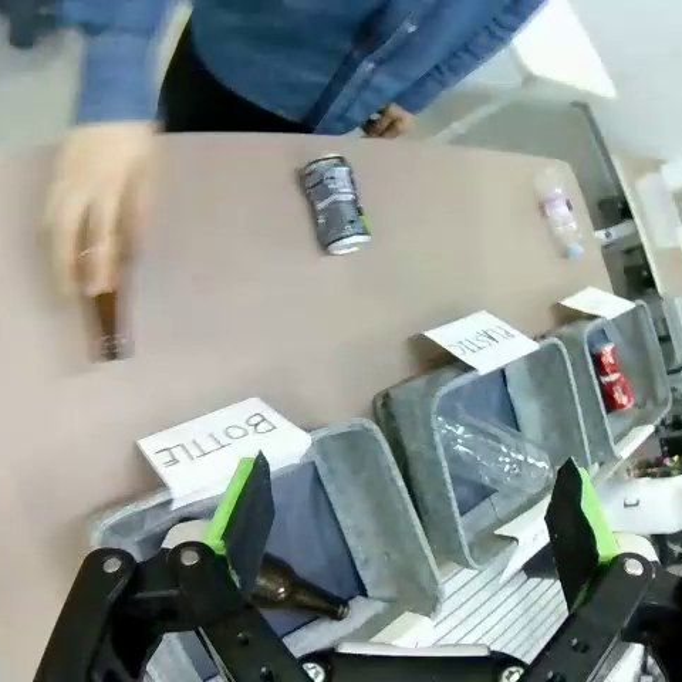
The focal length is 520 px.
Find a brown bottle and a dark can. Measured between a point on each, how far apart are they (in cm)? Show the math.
Brown bottle: at (280, 588), depth ≈ 44.0 cm
Dark can: at (331, 188), depth ≈ 58.0 cm
Gap in the image plane ≈ 41.2 cm
Depth gap = 58.0 - 44.0 = 14.0 cm
Straight-line distance = √(gap in the image plane² + depth gap²) = √(41.2² + 14.0²) = 43.5 cm
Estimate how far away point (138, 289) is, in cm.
46.8
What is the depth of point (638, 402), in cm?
95.6
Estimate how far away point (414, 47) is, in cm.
57.5
